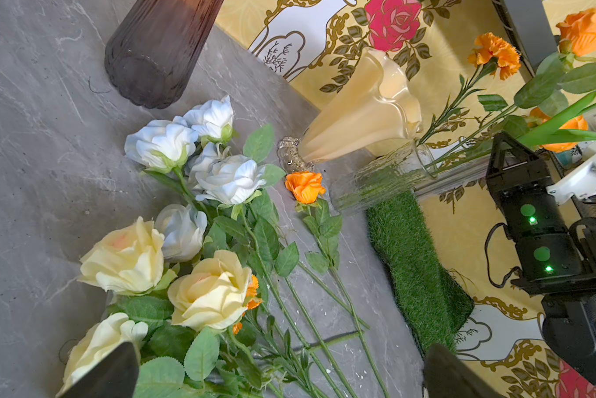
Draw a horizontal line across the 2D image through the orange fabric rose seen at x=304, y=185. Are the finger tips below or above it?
Below
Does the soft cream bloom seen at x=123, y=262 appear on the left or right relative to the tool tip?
Left
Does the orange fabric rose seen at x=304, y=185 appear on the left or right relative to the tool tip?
Right
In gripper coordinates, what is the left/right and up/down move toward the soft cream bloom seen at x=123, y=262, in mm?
Left: 125 mm, then down: 67 mm
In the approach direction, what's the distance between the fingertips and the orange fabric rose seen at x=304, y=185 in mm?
~418 mm
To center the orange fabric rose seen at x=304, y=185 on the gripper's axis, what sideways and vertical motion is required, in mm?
Right: 52 mm, then down: 140 mm
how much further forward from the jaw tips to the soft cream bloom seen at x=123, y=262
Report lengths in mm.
~128 mm
